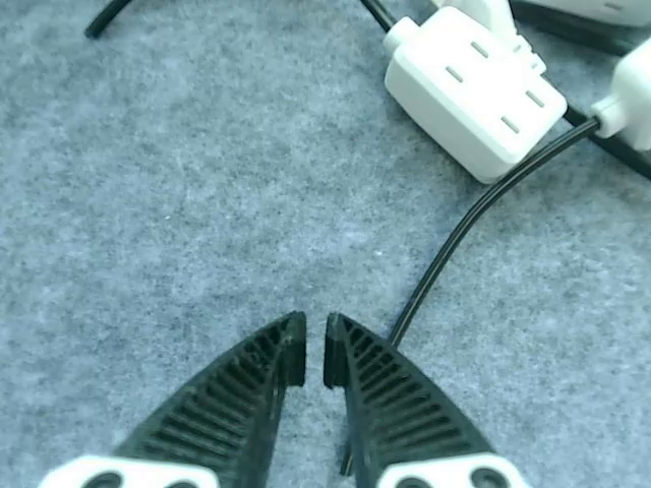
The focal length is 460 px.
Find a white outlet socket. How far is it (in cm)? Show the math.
Location: (472, 87)
Edges: (396, 23), (532, 149)
Apparent size = √((532 - 396)² + (149 - 23)²) = 185 px
Actual size ≈ 5.6 cm
Depth = focal length × actual size / apparent size = 460 × 5.6 / 185 = 13.9 cm
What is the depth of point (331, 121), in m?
0.152
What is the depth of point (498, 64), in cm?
13.5
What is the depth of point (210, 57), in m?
0.156
